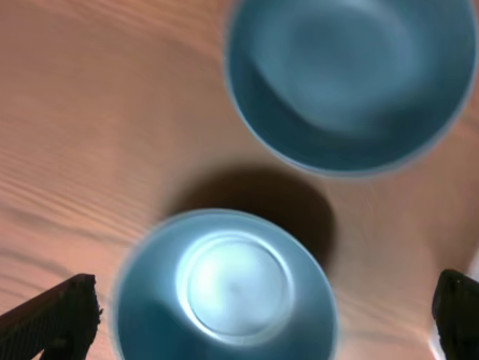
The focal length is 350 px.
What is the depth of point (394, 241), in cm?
30.5
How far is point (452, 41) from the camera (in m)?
0.250
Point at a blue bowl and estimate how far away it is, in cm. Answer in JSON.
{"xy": [353, 52], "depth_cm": 29.5}
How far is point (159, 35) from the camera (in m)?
0.308
